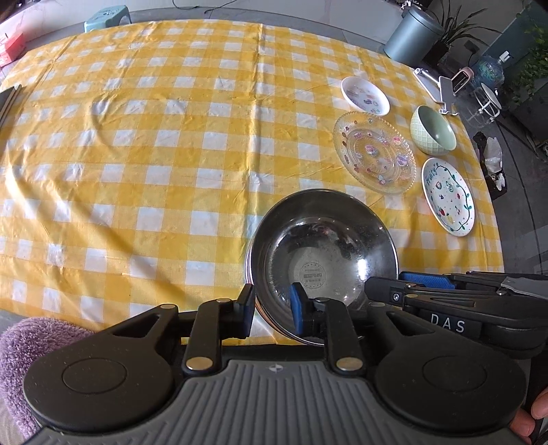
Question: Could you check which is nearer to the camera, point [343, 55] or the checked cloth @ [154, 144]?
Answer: That would be the checked cloth @ [154, 144].

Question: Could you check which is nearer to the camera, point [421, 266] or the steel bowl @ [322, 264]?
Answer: That would be the steel bowl @ [322, 264].

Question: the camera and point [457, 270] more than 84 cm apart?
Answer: nope

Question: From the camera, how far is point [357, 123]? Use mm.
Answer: It's about 366 mm away.

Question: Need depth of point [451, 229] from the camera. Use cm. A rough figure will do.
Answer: It's about 34 cm away.

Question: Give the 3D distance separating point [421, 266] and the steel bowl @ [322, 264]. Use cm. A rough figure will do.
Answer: approx 21 cm

